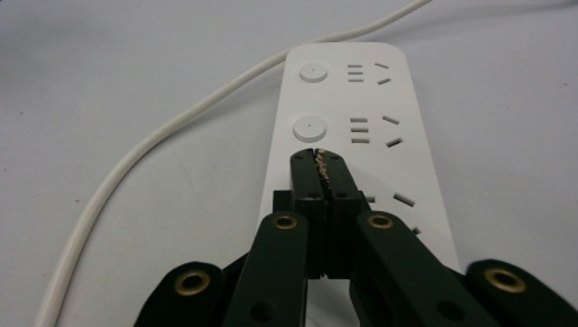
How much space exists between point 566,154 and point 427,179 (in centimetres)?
9.9

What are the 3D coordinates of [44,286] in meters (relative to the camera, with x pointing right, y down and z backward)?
(-0.104, 0.053, -0.126)

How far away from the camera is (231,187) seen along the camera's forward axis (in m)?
0.152

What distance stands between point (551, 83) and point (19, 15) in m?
0.490

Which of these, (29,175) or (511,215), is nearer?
(511,215)

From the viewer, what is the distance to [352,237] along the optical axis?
7.4 centimetres

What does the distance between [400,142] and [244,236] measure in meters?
0.080

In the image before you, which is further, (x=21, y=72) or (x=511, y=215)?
(x=21, y=72)

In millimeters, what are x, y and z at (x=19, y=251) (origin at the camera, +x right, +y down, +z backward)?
(-126, 41, -138)

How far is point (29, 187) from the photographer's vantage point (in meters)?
0.162

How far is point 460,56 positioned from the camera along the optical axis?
21.2cm

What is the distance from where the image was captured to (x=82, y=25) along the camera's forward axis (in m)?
0.295

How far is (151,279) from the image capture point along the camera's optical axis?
125 millimetres

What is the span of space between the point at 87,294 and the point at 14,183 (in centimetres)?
9.3

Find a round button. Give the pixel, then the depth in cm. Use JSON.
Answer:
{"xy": [306, 127], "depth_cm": 13.1}

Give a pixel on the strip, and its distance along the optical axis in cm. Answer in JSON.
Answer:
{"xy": [340, 102], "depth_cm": 14.2}

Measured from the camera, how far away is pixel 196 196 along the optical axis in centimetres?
15.0

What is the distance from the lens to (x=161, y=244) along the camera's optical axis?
0.135 meters

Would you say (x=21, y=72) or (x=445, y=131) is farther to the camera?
(x=21, y=72)
